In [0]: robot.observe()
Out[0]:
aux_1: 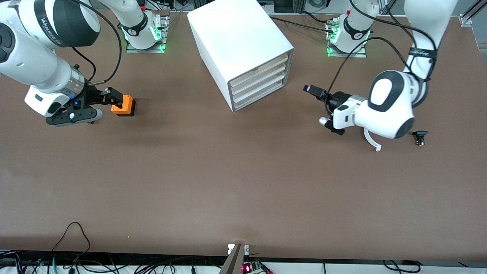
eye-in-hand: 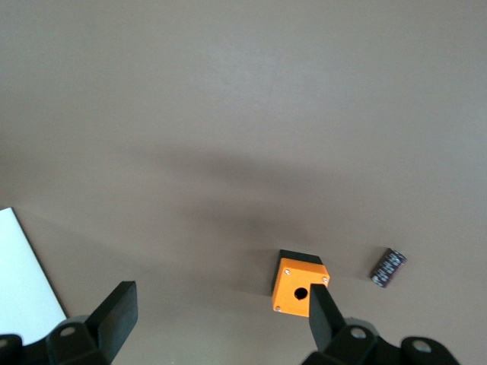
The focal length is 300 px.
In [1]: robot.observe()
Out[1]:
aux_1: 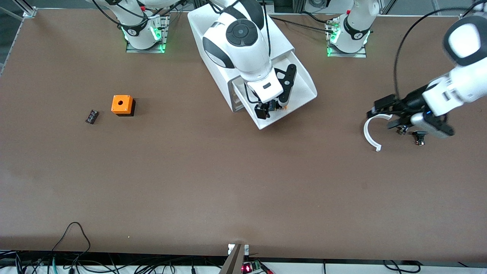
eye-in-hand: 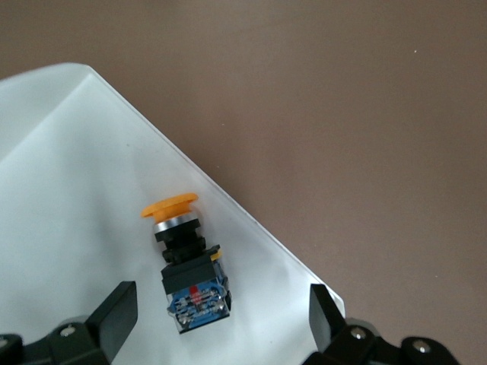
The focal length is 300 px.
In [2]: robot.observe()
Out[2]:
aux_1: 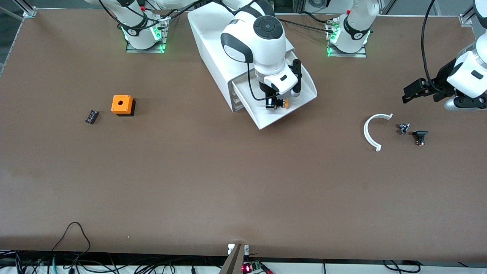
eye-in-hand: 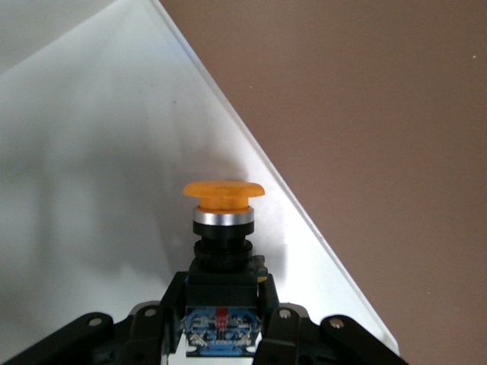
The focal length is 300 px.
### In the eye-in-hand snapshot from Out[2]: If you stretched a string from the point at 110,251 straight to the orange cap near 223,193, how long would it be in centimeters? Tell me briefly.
Roughly 9 centimeters in a straight line.

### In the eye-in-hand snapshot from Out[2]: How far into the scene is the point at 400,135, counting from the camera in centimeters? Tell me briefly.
Estimated at 39 centimeters.

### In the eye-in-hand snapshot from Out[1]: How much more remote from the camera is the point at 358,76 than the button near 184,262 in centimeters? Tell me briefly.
It's 25 centimeters farther away.

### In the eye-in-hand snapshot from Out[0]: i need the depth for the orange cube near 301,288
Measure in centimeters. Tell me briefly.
Approximately 47 centimeters.

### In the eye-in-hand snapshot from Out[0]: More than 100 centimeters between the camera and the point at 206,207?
no

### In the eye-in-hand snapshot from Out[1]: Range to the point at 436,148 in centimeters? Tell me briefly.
About 42 centimeters from the camera.

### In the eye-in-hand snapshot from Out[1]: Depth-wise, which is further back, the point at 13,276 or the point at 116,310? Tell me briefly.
That's the point at 13,276.

